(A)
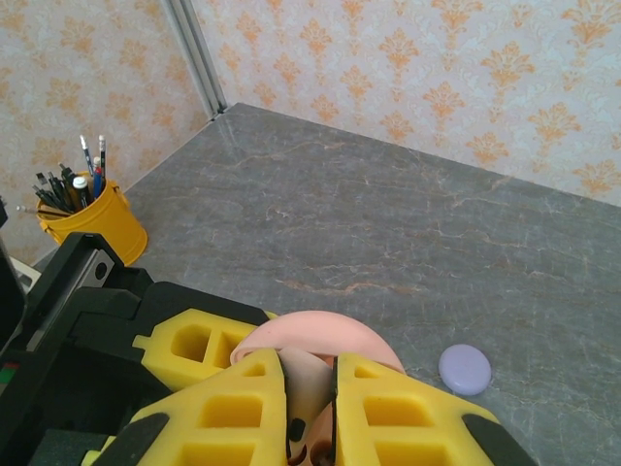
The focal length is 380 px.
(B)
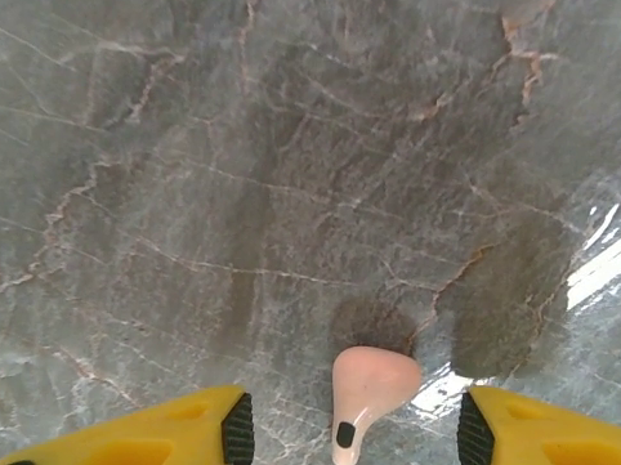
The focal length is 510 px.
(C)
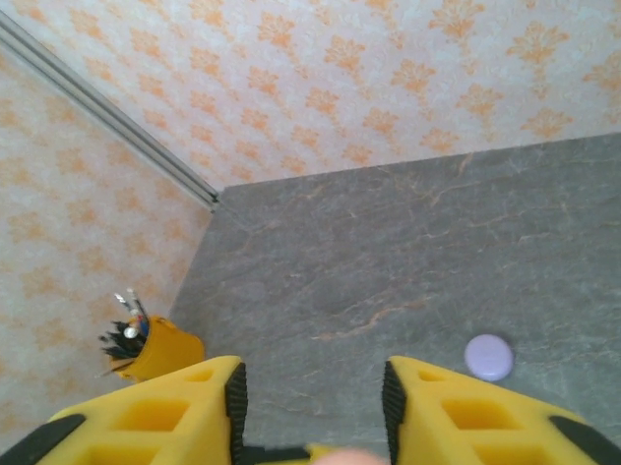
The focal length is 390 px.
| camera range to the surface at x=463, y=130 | 557 mm |
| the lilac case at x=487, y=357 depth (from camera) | 415 mm |
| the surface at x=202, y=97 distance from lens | 658 mm |
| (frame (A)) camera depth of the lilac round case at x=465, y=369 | 370 mm |
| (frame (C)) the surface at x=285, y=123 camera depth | 657 mm |
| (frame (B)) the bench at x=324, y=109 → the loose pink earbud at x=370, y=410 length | 53 mm |
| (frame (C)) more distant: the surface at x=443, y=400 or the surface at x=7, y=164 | The surface at x=7, y=164 |
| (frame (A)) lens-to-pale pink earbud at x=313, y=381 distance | 90 mm |
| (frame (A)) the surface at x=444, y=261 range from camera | 478 mm |
